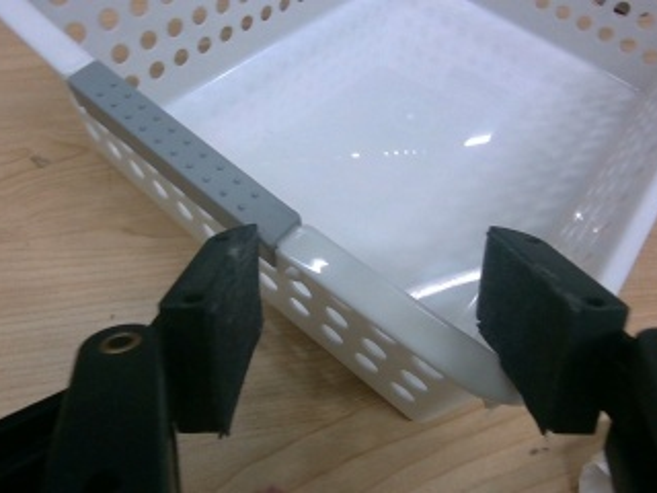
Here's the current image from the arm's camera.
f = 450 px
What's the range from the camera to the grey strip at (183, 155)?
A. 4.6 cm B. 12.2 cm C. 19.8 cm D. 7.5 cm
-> B.
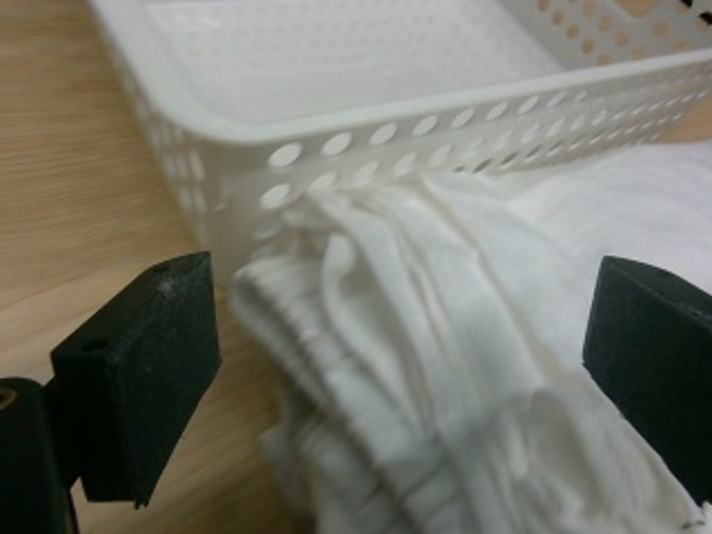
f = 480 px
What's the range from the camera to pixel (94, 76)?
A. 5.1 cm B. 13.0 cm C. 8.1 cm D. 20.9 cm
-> D.
